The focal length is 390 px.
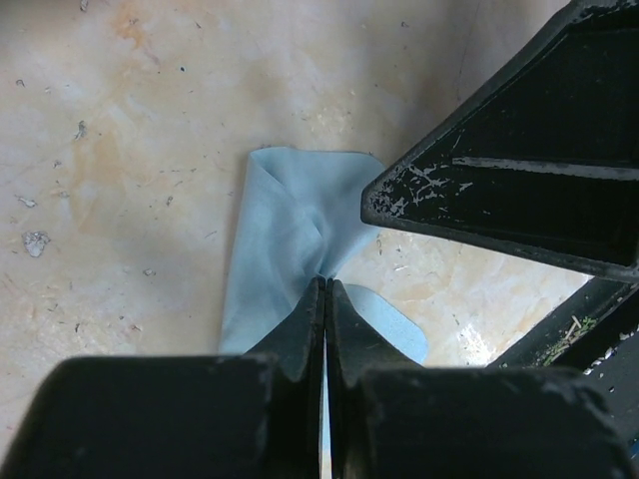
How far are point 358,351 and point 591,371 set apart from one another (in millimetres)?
190

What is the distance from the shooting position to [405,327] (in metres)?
0.178

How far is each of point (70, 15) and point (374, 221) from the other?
0.410 feet

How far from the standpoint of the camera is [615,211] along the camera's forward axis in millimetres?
98

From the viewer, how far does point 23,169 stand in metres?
0.134

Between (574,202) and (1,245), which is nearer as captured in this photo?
(574,202)

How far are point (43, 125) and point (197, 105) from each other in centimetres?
5.2

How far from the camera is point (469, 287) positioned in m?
0.184

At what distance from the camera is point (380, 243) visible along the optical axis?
0.170 m

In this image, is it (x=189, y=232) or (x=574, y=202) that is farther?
(x=189, y=232)

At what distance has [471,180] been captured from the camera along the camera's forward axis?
115 millimetres

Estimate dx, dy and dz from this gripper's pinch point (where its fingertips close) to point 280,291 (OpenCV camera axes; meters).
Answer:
(-0.019, 0.002, 0.010)

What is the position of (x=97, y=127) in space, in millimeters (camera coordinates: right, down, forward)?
(-81, -40, 138)

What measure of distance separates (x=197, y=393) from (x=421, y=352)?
0.541 ft

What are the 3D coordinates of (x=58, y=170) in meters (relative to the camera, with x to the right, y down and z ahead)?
(-0.094, -0.025, 0.136)

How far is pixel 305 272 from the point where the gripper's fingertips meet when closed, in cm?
1.6

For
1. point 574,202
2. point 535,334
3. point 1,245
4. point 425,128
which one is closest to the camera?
point 574,202

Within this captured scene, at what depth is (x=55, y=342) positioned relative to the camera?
0.144 meters

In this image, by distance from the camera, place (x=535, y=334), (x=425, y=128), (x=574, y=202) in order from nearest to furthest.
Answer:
(x=574, y=202) < (x=425, y=128) < (x=535, y=334)

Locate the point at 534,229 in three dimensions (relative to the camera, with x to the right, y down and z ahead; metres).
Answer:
(0.059, -0.003, 0.109)

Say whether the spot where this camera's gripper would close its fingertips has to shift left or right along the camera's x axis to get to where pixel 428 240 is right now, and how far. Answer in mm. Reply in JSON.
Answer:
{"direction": "right", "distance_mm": 46}

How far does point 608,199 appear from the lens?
0.099m

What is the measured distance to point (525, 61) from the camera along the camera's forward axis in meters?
0.098

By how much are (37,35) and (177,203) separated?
70 mm

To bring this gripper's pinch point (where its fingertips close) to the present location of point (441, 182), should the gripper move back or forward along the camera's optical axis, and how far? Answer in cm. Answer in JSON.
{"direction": "back", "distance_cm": 3.0}

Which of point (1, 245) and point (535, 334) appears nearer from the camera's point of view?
point (1, 245)
